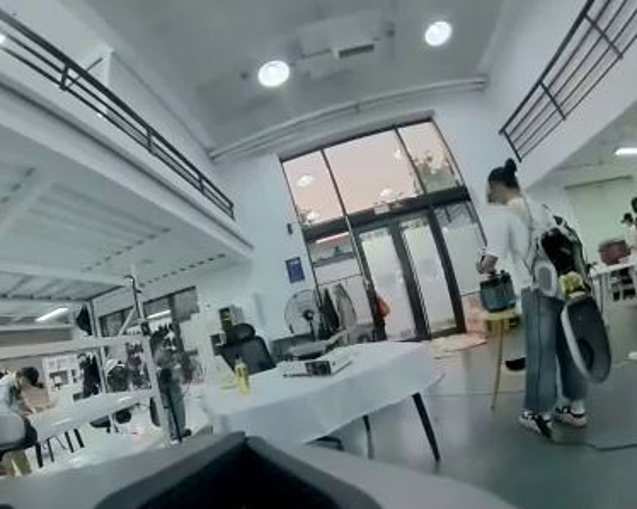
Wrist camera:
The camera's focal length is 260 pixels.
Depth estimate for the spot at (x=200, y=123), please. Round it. 458 centimetres.
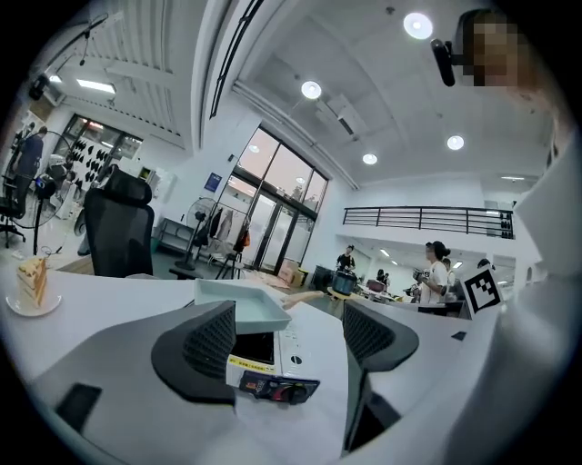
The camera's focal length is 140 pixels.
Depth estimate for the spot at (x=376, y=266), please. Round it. 682 centimetres.
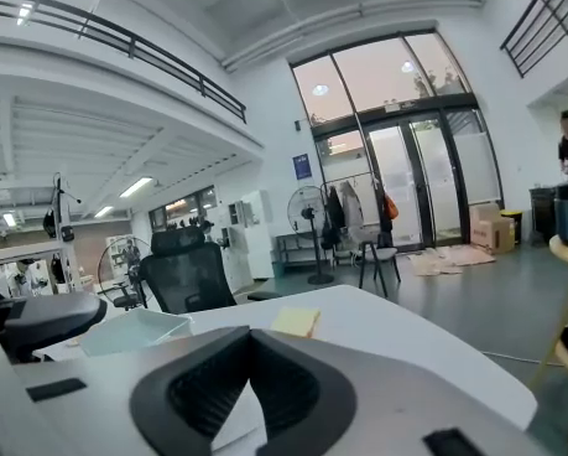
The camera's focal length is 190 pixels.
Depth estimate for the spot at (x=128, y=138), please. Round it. 198 centimetres.
